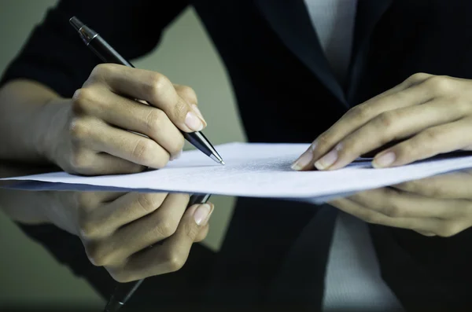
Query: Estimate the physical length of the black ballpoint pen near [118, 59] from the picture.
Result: 13.0 cm.
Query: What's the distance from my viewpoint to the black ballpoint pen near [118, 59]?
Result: 46.1 cm.
